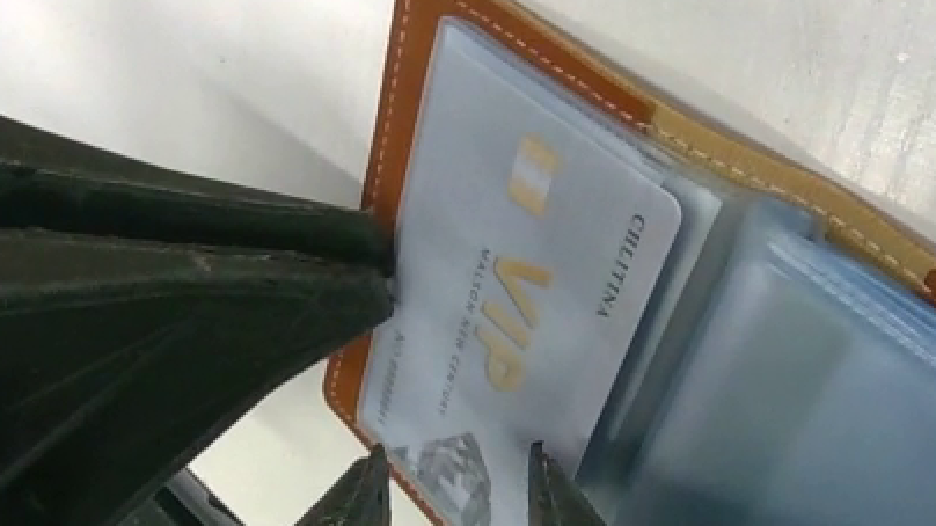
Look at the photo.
Which way, left or right in the image, would the whitish credit card at (538, 225) be shoved if the wallet were pushed straight into it? Answer: left
If the gripper drifted off the whitish credit card at (538, 225) and ended up over the wallet, which way did it drift, right or left? Answer: right
